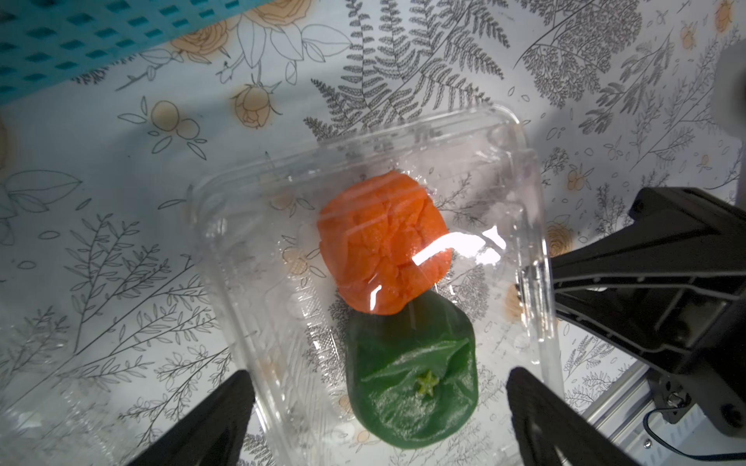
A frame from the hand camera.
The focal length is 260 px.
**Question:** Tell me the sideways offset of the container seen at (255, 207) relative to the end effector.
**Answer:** left by 6.4 centimetres

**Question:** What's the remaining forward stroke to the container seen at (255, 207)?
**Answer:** 6.7 centimetres

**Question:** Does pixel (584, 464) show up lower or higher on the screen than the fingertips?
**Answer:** lower

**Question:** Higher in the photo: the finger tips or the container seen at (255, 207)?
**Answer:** the container seen at (255, 207)

